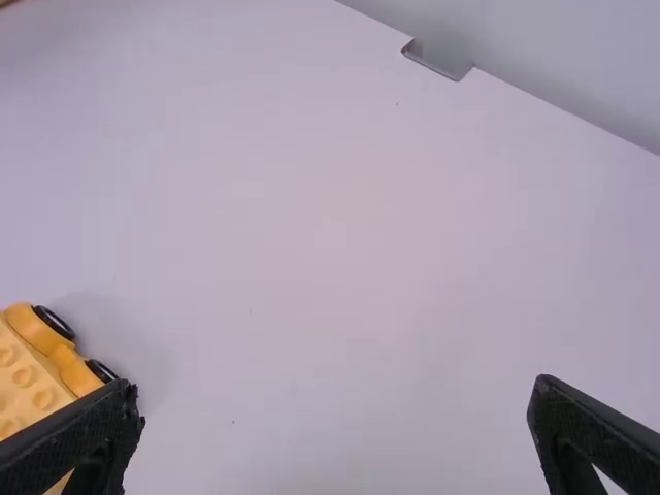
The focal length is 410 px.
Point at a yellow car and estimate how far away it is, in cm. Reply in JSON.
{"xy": [44, 375], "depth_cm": 19.3}
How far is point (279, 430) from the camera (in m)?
0.215
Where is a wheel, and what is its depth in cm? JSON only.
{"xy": [42, 311], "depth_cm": 22.1}
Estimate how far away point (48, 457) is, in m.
0.067
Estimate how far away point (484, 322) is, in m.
0.250
